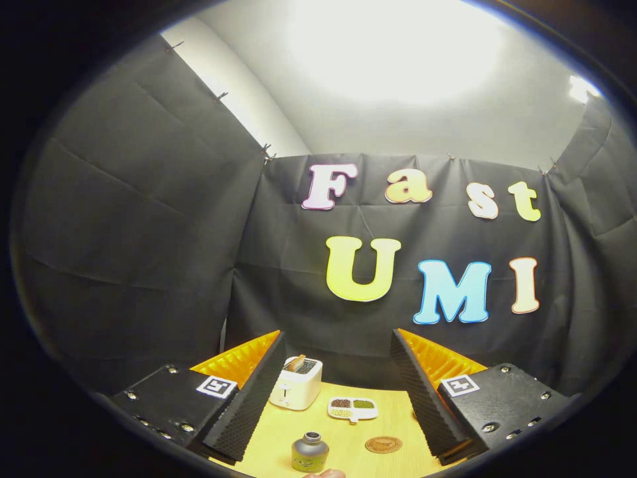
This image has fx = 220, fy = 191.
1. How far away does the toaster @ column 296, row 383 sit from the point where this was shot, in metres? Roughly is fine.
0.45
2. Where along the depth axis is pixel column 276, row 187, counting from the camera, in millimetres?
1197
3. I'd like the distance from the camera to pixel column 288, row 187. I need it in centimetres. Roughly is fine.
117
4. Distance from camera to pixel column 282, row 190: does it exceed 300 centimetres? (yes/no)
No
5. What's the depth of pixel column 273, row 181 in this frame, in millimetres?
1225
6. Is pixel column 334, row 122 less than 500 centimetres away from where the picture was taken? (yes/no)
Yes
